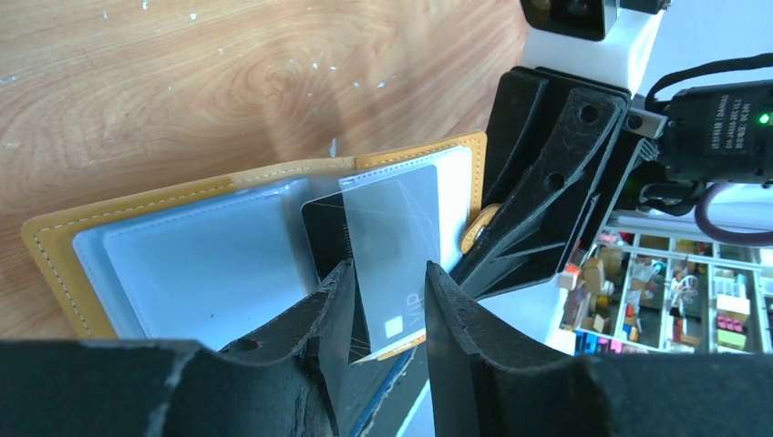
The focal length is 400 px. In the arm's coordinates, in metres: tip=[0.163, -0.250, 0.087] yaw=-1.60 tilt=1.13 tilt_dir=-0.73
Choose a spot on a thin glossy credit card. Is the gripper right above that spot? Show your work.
Thin glossy credit card: at (392, 228)
Spot straight below the gripper: (371, 264)
Offset right in the image ≈ 0.007 m
Offset up in the image ≈ 0.014 m
Image right, in the arm's axes = (cos(yaw), sin(yaw)) = (cos(-1.60), sin(-1.60)) = (-0.029, -1.000)
Image up, in the arm's axes = (-sin(yaw), cos(yaw)) = (1.000, -0.029)
Move = offset right · image right + offset up · image up = 0.007 · (-0.029, -1.000) + 0.014 · (1.000, -0.029) = (0.014, -0.007) m
New position = tip + move = (0.163, -0.250) + (0.014, -0.007) = (0.177, -0.257) m
Distance to move = √(0.014² + (-0.007)²) = 0.016 m
Lined up (within 0.02 m)? 0.016 < 0.02, so yes
